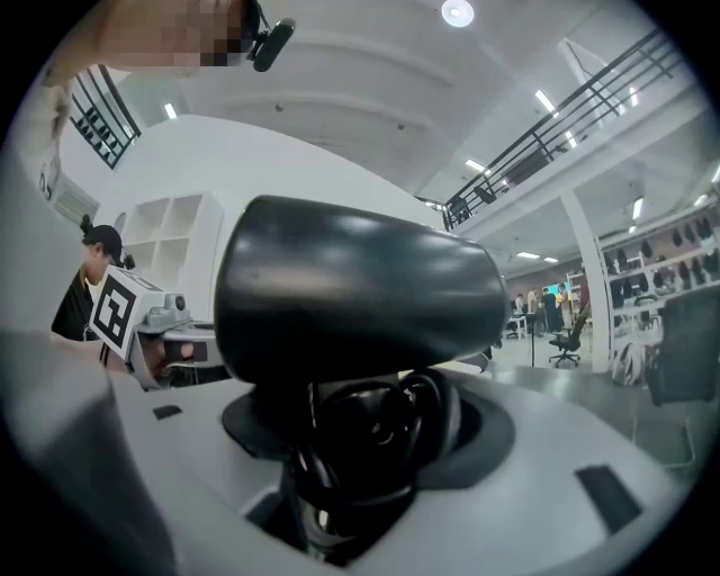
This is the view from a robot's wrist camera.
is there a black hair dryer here Yes.
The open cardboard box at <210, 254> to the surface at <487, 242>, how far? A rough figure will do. There isn't an open cardboard box in this view.
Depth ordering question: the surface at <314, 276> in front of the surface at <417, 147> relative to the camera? Yes.
